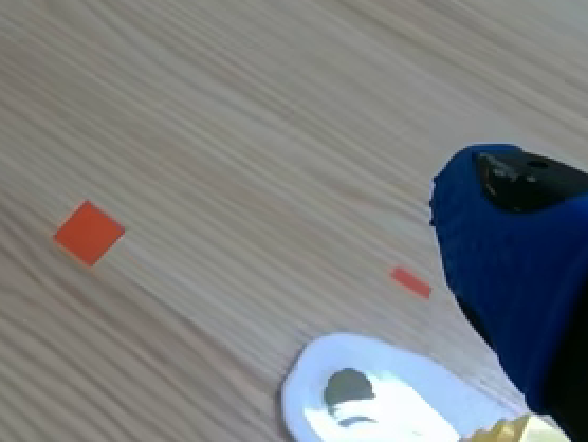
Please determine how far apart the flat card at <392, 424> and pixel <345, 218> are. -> It comes to 7.8 cm.
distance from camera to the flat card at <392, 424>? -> Somewhere near 29.6 cm.
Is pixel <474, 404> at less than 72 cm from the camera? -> yes
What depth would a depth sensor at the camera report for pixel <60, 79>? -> That's 32.2 cm.
